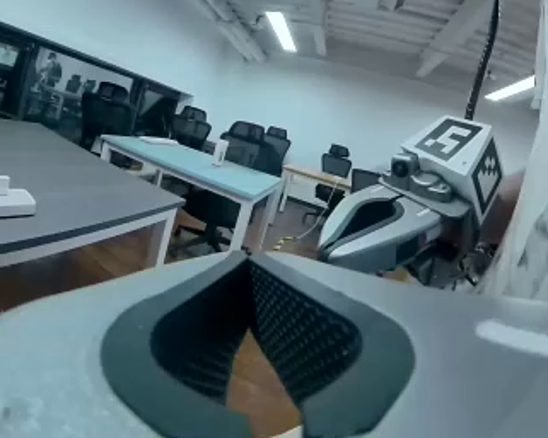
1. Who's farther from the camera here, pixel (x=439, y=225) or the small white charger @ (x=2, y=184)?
I'd go with the small white charger @ (x=2, y=184).
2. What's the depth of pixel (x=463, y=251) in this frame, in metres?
Its depth is about 0.242 m.
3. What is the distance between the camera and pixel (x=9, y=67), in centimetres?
Maybe 107.9 cm.
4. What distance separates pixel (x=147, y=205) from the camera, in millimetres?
730 mm or so.
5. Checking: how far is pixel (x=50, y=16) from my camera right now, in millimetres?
About 1044 mm.
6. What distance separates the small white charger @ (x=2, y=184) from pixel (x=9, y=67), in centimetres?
Around 185.3 cm, point to point.
